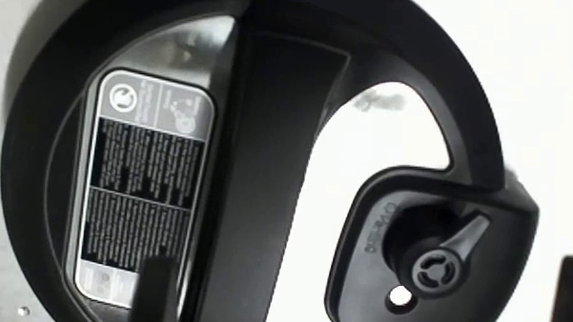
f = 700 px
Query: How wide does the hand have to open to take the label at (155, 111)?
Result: My estimate is 4.7 cm.
